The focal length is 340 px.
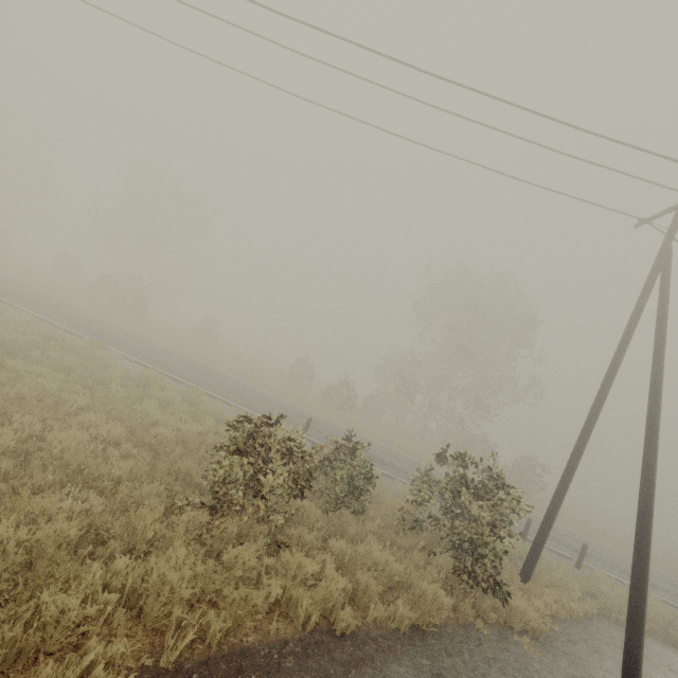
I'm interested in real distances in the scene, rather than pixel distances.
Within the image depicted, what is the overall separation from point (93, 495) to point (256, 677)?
3261 millimetres

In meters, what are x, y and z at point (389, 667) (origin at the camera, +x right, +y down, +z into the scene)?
(0.73, 4.76, 4.91)

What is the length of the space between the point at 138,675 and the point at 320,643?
2.40 m

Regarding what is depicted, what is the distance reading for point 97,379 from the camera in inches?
400

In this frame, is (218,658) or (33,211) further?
(33,211)

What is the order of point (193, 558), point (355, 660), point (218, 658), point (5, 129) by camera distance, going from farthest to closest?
1. point (5, 129)
2. point (355, 660)
3. point (193, 558)
4. point (218, 658)

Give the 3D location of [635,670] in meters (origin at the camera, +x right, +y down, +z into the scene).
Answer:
(5.34, 5.97, 6.11)

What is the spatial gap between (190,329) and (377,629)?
34.5 metres

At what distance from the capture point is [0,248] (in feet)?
101

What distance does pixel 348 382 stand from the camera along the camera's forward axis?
2981 centimetres

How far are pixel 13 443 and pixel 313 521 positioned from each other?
5.27 metres

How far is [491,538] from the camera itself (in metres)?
7.14

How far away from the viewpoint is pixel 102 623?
3695 mm

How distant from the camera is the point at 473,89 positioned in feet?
27.4

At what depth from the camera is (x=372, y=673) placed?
184 inches

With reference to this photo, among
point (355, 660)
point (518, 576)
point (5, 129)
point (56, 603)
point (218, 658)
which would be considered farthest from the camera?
point (5, 129)

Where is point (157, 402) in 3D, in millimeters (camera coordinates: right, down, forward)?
(-5209, 1807, 9719)

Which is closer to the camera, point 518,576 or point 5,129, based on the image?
point 518,576

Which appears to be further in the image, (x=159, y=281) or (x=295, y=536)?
(x=159, y=281)

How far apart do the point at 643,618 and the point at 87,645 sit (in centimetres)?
905
